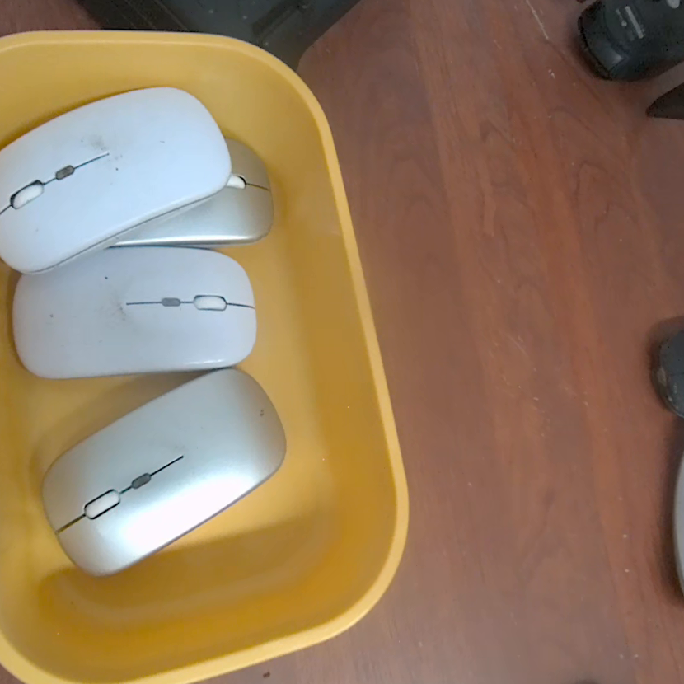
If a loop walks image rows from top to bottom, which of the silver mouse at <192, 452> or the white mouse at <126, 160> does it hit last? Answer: the silver mouse
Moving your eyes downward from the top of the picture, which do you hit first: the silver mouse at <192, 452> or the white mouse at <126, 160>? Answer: the white mouse
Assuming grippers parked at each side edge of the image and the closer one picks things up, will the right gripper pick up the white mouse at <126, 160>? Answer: no
